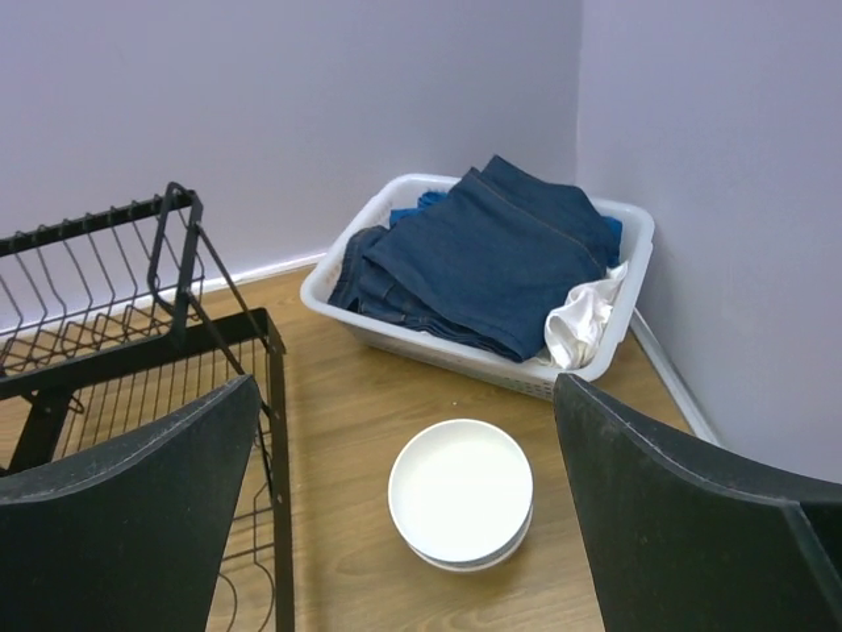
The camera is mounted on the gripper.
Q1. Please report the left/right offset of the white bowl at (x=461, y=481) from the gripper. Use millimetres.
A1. Something like 37 mm right.

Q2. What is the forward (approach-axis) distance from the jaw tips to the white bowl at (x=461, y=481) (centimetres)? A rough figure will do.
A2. The white bowl at (x=461, y=481): 9 cm.

